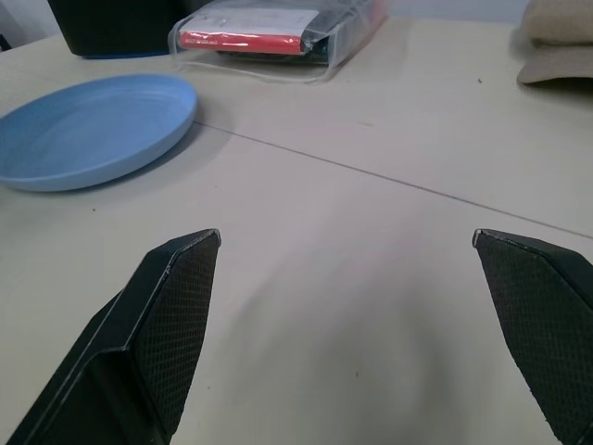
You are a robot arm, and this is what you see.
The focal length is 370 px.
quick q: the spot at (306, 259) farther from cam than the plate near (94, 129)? No.
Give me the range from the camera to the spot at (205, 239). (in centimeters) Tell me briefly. Around 8.9 centimeters.
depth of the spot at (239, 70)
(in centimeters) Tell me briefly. The camera is 45.7 centimeters from the spot at (239, 70).
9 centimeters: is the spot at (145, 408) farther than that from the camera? No.
